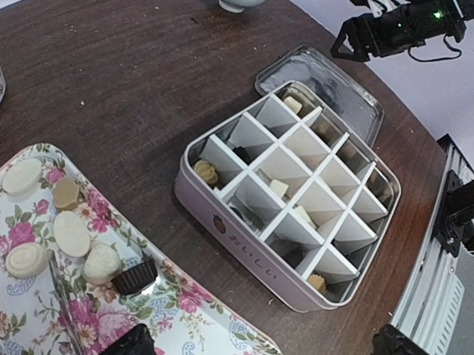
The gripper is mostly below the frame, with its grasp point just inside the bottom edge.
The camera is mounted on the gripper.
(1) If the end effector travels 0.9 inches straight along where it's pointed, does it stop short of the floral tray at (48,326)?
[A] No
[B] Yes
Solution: [B] Yes
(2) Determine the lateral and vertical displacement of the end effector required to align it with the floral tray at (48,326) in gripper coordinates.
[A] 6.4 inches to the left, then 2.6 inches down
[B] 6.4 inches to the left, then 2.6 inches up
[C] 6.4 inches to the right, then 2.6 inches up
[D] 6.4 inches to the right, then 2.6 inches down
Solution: [A] 6.4 inches to the left, then 2.6 inches down
